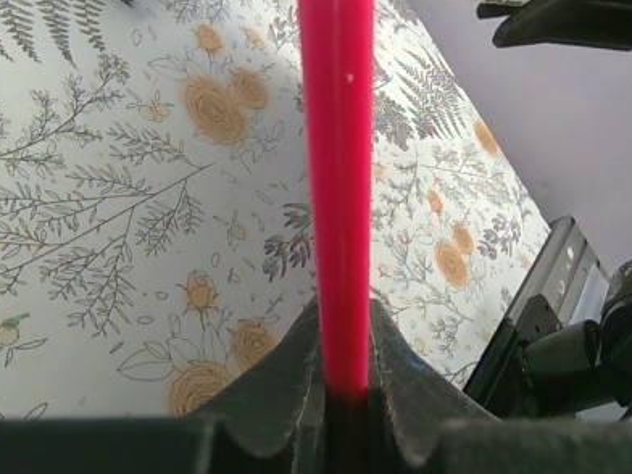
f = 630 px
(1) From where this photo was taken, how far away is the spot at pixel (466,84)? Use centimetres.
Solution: 71.2 cm
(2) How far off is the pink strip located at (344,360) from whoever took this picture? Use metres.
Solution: 0.088 m
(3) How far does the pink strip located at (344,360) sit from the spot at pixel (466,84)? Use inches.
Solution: 26.5 in
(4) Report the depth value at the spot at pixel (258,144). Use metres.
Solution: 0.383 m
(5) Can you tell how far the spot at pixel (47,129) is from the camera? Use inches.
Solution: 11.2 in
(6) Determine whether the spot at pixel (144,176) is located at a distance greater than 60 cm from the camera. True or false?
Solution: False
